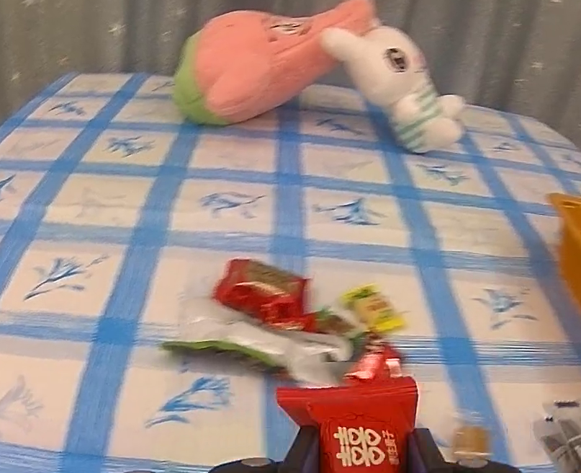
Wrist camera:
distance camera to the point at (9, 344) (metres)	0.324
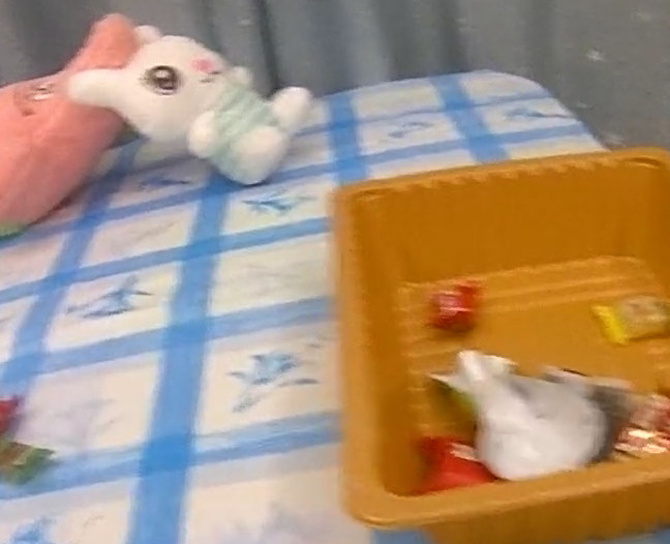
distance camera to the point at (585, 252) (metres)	0.472
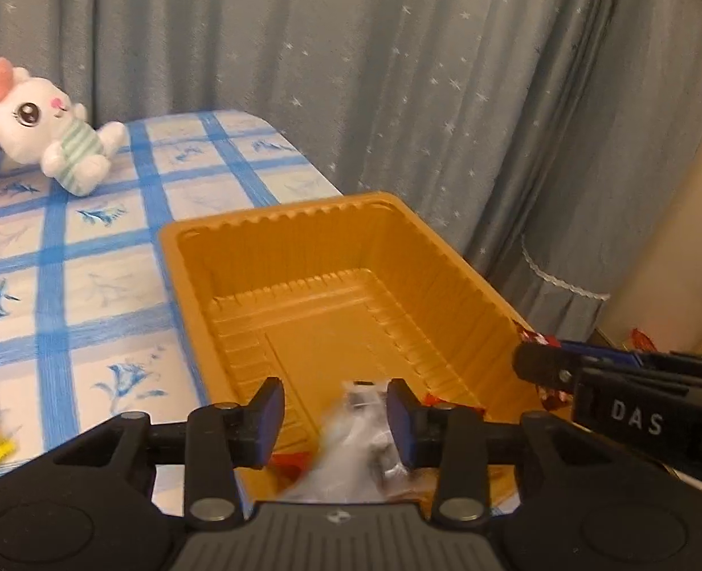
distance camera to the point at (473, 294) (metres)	0.313
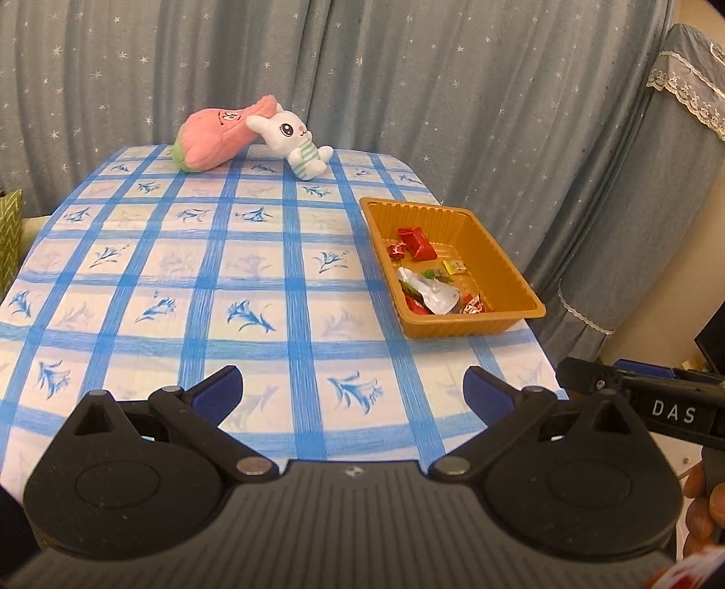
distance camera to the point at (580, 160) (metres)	0.969
